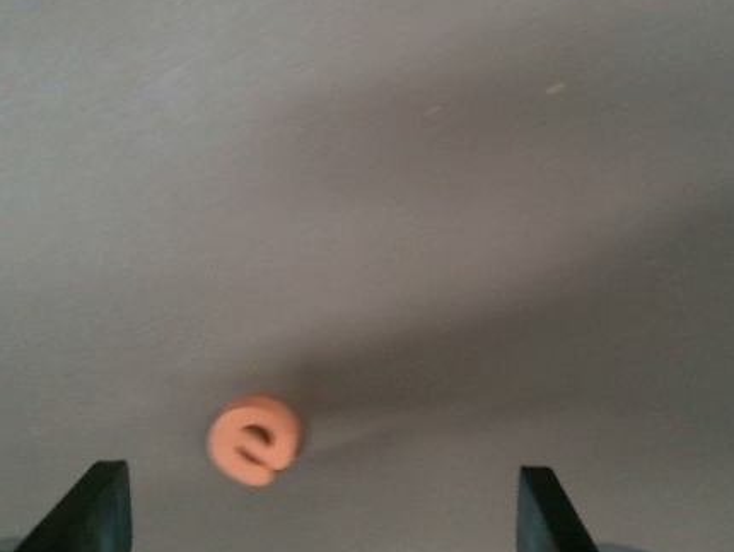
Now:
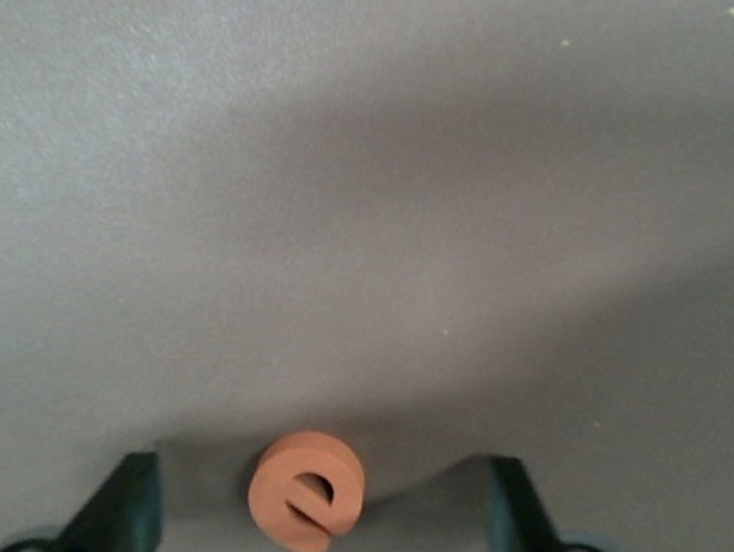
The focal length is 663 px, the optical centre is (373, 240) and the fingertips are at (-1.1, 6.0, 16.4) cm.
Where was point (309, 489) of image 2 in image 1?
[252, 437]
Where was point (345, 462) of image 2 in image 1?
[284, 416]
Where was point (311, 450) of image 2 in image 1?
[254, 409]
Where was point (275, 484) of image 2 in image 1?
[225, 434]
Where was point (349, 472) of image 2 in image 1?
[286, 424]
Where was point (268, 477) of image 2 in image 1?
[220, 429]
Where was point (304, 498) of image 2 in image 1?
[248, 444]
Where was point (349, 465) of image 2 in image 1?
[286, 419]
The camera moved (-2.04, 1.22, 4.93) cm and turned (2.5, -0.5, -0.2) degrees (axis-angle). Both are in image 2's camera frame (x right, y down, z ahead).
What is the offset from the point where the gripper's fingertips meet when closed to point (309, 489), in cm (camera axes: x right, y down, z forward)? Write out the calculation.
In image 1: (252, 437)
Lens distortion: small
Without the rotation = (252, 437) rotated by (-2.5, 0.5, 0.2) degrees = (256, 468)
Shift in x = 256 - 309 = -53 px
Pixels from centre = 256 - 373 = -117 px
Depth = (focal length * move right - pixels from centre * move ahead) / shift = (663 * (-2.04) - (-117) * 4.93) / (-53) = (-1352.52 - (-576.81)) / (-53) = -775.71 / (-53) = 14.6 cm
Right of the camera = (x - centre x) * depth / focal length = (309 - 373) * 14.6 / 663 = -1.4 cm
Down from the camera = (y - centre y) * depth / focal length = (489 - 240) * 14.6 / 663 = 5.5 cm
Offset = (right, down, depth) - fingertips = (-1.4, 5.5, 14.6) - (-1.1, 6.0, 16.4) = (-0.3, -0.5, -1.8) cm
Would closing now pinch that exact spot? yes
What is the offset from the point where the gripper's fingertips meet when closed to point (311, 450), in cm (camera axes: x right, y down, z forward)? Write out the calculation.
In image 1: (254, 409)
Lens distortion: small
Without the rotation = (254, 409) rotated by (-2.5, 0.5, 0.2) degrees = (258, 439)
Shift in x = 258 - 311 = -53 px
Pixels from centre = 258 - 373 = -115 px
Depth = (focal length * move right - pixels from centre * move ahead) / shift = (663 * (-2.04) - (-115) * 4.93) / (-53) = (-1352.52 - (-566.95)) / (-53) = -785.57 / (-53) = 14.8 cm
Right of the camera = (x - centre x) * depth / focal length = (311 - 373) * 14.8 / 663 = -1.4 cm
Down from the camera = (y - centre y) * depth / focal length = (450 - 240) * 14.8 / 663 = 4.7 cm
Offset = (right, down, depth) - fingertips = (-1.4, 4.7, 14.8) - (-1.1, 6.0, 16.4) = (-0.3, -1.3, -1.6) cm
Would closing now pinch that exact spot? maybe
